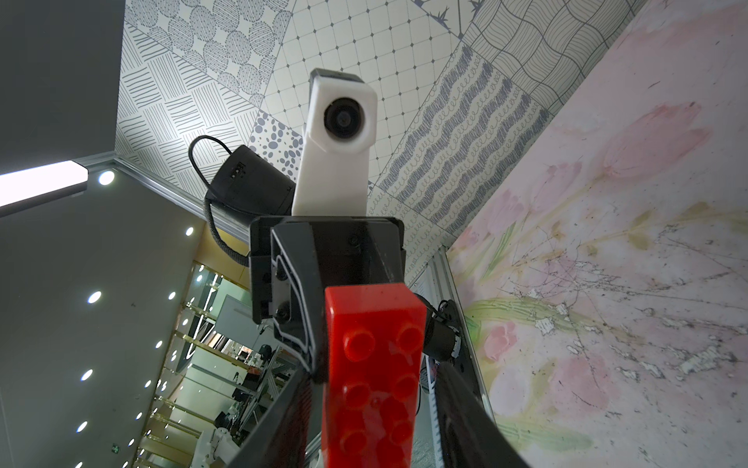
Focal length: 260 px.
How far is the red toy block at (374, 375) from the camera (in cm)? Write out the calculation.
True size ≈ 2.9 cm
Edge pixels: (328, 374), (418, 376)
Apparent size = √((418 - 328)² + (376 - 374)²) = 90 px
Depth = focal length × true size / apparent size = 260 × 2.9 / 90 = 8.4 cm
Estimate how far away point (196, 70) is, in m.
0.615
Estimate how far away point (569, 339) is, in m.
0.321
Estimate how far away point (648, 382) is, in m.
0.241
